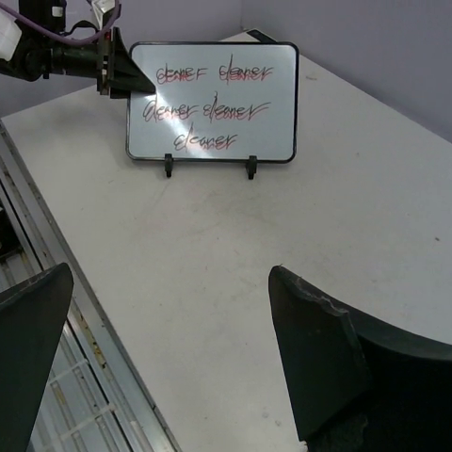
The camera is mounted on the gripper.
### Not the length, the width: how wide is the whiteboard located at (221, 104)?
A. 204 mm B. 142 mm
A

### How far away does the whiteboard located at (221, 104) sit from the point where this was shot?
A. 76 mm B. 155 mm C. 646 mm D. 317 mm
C

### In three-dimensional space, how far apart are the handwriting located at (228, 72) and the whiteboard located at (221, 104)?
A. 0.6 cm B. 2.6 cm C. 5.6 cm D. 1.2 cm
C

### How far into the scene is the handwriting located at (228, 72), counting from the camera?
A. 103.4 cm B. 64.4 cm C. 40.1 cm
B

